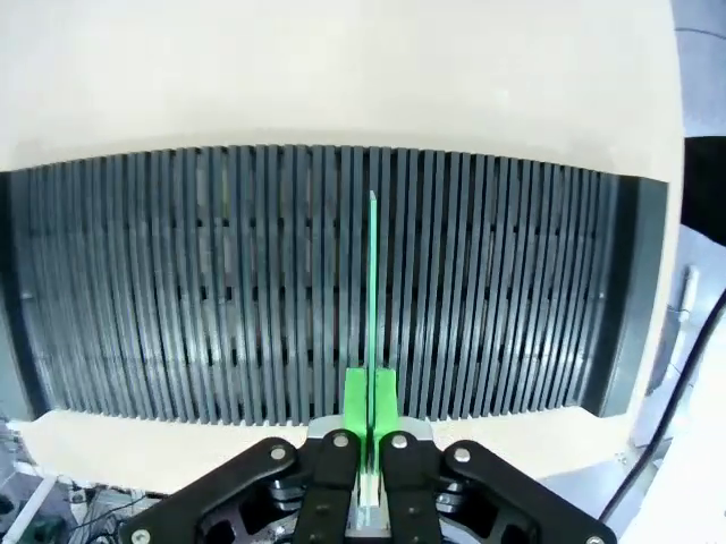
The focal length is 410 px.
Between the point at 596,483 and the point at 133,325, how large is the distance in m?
2.06

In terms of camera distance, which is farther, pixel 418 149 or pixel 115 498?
pixel 115 498

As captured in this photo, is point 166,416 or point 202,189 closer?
point 202,189

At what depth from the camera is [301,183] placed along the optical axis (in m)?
0.22

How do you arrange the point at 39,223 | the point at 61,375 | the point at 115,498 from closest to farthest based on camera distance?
the point at 39,223
the point at 61,375
the point at 115,498

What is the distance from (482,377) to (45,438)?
0.37m

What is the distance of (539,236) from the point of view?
24.1 cm

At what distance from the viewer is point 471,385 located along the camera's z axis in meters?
0.26

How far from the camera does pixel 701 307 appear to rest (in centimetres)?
137.2

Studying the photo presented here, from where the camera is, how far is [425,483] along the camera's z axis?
0.301ft

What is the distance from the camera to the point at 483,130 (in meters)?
0.24

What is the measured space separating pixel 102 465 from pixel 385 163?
332mm

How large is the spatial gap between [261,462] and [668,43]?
41.5cm

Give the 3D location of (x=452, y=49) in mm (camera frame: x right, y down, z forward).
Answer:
(58, -151, 227)

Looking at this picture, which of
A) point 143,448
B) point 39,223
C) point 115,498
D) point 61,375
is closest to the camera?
point 39,223

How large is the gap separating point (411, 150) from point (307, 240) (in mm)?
79

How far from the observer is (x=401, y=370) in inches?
10.05

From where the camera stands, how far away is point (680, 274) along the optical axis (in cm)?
131.9

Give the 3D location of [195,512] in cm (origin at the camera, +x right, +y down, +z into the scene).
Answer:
(-3.9, 5.4, 8.0)

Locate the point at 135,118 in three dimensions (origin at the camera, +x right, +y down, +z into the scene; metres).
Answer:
(-0.145, -0.106, 0.218)

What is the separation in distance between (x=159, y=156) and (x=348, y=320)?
15.0 cm

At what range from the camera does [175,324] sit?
0.764 ft

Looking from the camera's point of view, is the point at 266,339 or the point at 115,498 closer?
the point at 266,339
